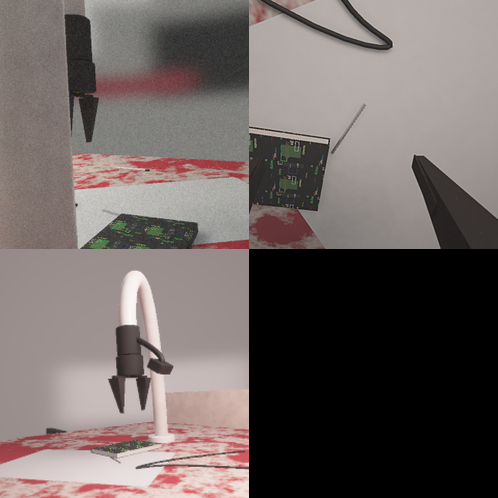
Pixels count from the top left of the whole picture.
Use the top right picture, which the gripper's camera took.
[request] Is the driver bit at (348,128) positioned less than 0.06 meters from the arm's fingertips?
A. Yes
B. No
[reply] B
